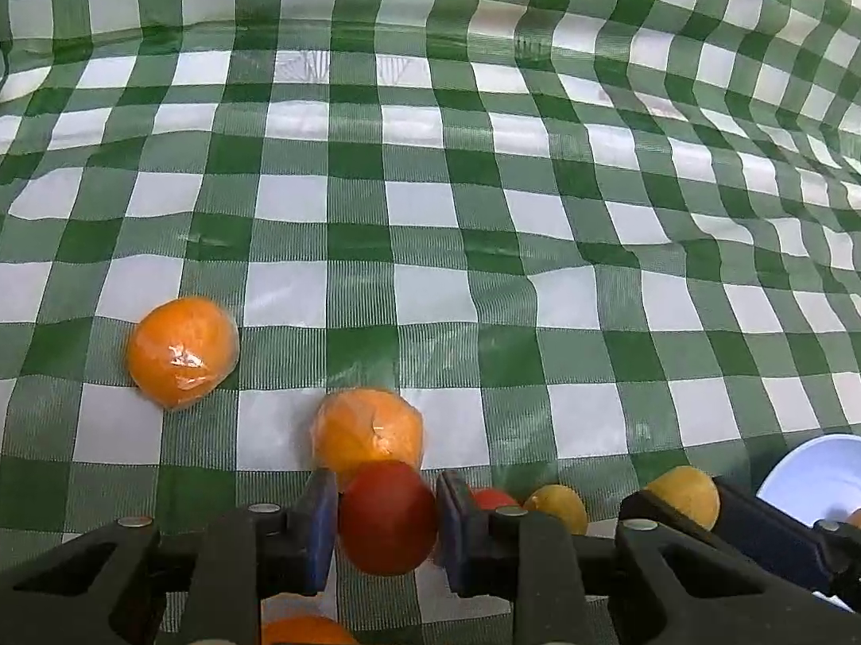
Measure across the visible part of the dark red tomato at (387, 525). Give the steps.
Real size ≈ 2.9 cm
Endpoints: (387, 461), (387, 575)
Apparent size = 575 − 461 = 114 px
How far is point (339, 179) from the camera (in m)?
0.274
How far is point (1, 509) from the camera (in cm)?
16.4
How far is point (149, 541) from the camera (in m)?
0.085
